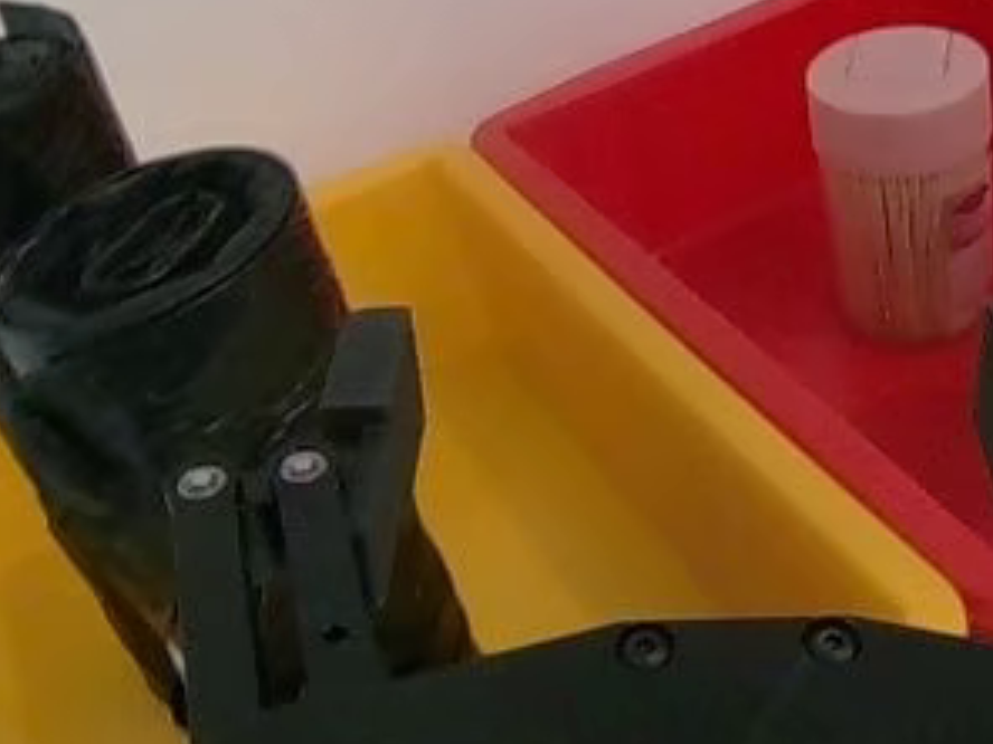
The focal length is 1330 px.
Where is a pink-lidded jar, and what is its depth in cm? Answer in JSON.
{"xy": [897, 95], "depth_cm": 37.5}
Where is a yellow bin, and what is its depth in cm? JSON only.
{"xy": [598, 487], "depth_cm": 38.1}
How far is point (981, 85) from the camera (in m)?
0.373
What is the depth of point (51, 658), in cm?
35.4
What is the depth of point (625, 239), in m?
0.358
